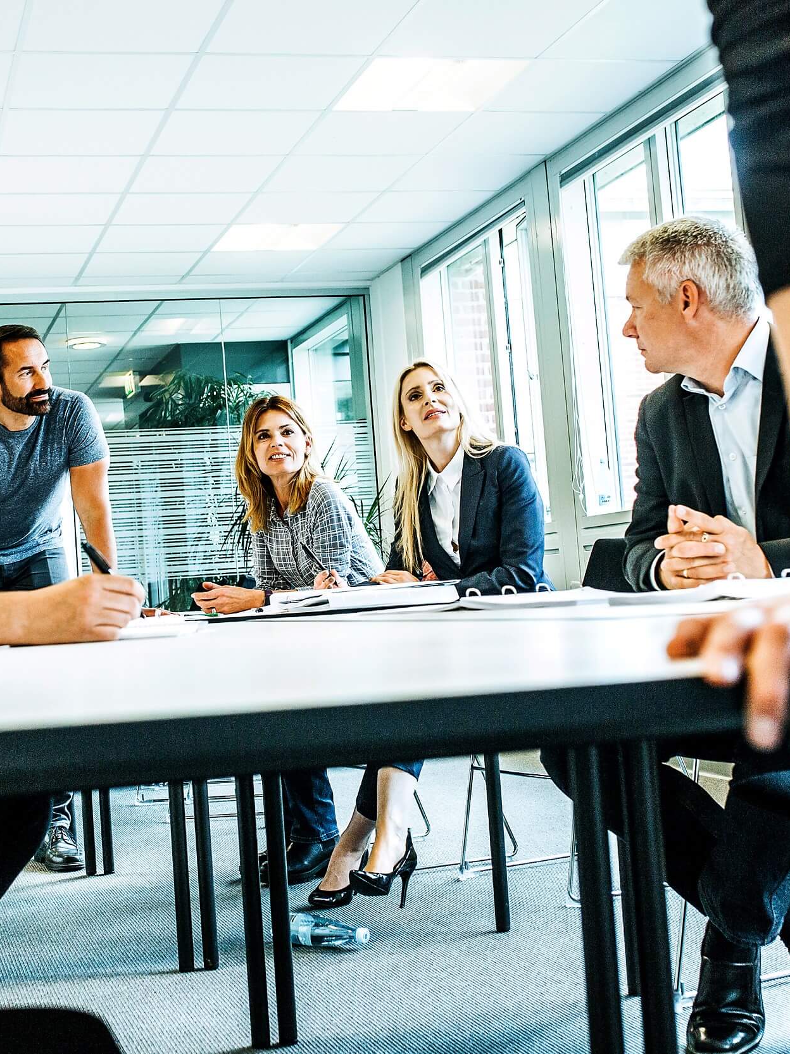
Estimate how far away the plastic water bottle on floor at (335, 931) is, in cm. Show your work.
Edges: (290, 927), (370, 937)
Actual span across the view ≈ 17.1 cm
Span in pixels = √((370 − 290)² + (937 − 927)²) = 81 px
Focal length ≈ 1200 px
Distance from the camera = focal length × actual span / span in pixels = 1200 × 17.1 / 81 = 253.3 cm
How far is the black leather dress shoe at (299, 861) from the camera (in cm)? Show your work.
Edges: (257, 861), (332, 854)
Actual span across the view ≈ 19.1 cm
Span in pixels = √((332 − 257)² + (861 − 854)²) = 75 px
Distance from the camera = focal length × actual span / span in pixels = 1200 × 19.1 / 75 = 305.6 cm
